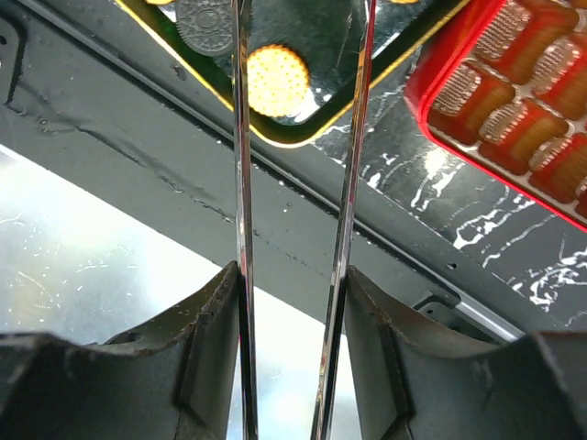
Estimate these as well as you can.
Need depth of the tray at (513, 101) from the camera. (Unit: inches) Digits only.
9.8
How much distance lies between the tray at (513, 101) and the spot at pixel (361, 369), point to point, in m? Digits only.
0.235
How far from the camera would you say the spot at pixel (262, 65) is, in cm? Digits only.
24.4
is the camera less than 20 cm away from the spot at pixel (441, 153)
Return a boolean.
False
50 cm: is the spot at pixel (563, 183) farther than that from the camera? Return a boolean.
False
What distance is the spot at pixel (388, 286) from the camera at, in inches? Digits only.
14.4
